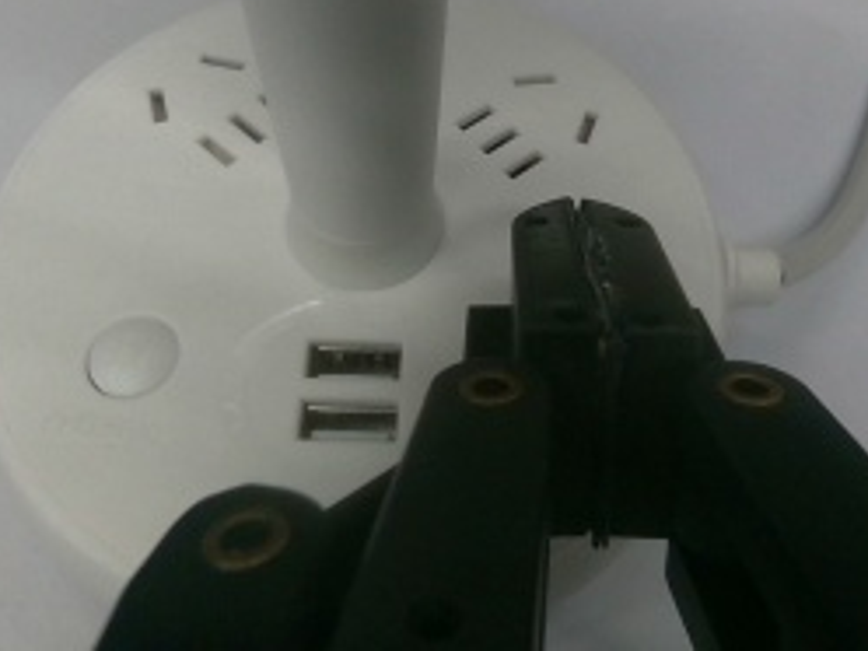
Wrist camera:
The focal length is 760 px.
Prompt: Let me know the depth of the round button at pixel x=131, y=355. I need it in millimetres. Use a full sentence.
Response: In camera coordinates, the round button at pixel x=131, y=355 has a depth of 105 millimetres.

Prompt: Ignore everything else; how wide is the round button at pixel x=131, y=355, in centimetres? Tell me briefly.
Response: The round button at pixel x=131, y=355 measures 1.2 centimetres across.

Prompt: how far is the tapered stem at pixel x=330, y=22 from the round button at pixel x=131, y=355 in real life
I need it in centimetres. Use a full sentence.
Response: Measured point to point, the round button at pixel x=131, y=355 and the tapered stem at pixel x=330, y=22 are 6.0 centimetres apart.

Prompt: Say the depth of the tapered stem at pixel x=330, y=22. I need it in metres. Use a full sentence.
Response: The tapered stem at pixel x=330, y=22 has a depth from the camera of 0.074 metres.

